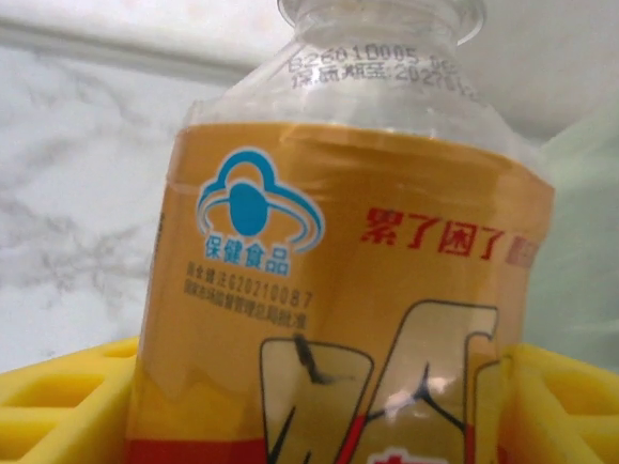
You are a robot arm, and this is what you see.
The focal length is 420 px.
> Nearer to camera: the point at (10, 166), or the point at (223, 149)?
The point at (223, 149).
> How much distance lies between the point at (120, 189) and the point at (171, 219), point to point?
34.7 centimeters.
> Is the point at (171, 219) located more distant from the camera compared to the point at (120, 189)?
No.
> How far off is the point at (617, 353) from whoever took this picture?
11.9 centimeters.
